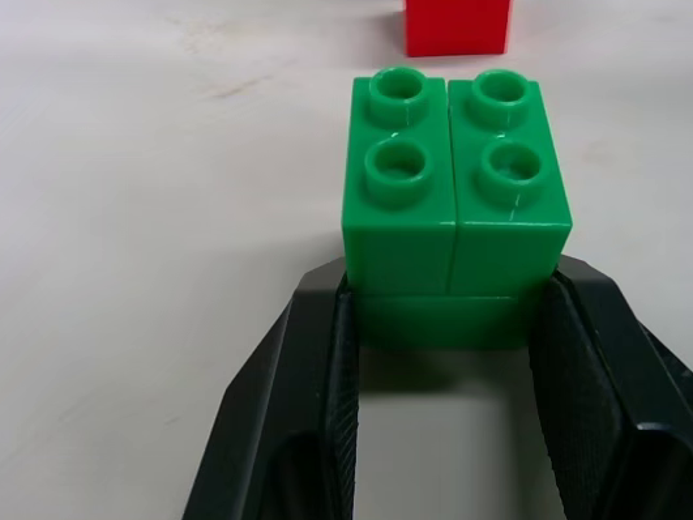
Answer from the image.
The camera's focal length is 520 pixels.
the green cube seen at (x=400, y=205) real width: 16 mm.
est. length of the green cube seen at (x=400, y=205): 39 mm.
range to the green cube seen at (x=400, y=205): 75 mm.
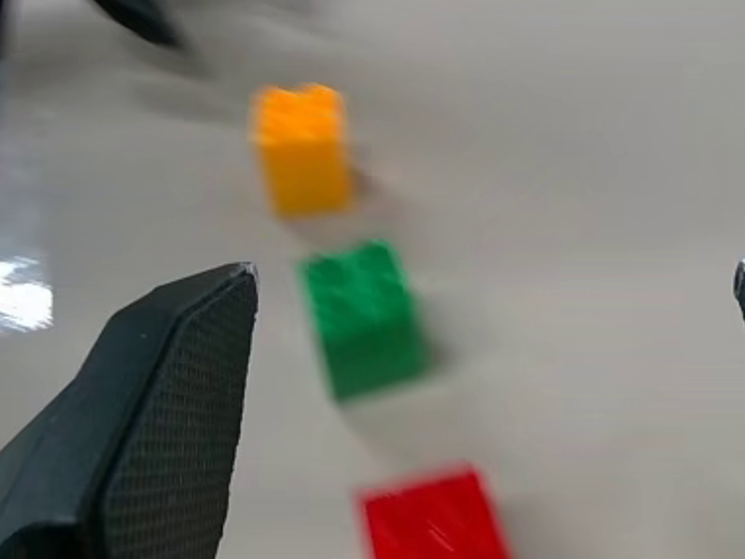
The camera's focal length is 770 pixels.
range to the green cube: 234 mm.
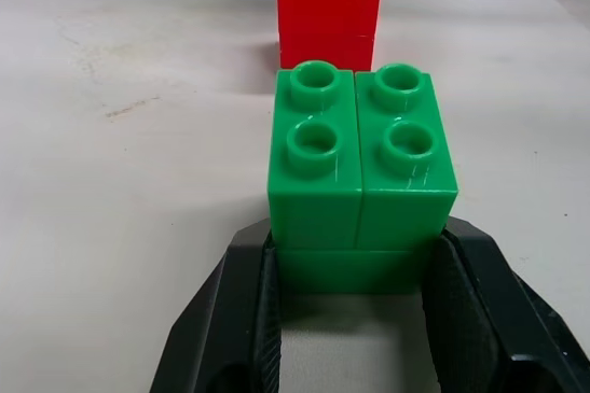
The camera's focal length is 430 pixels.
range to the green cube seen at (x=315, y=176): 76 mm.
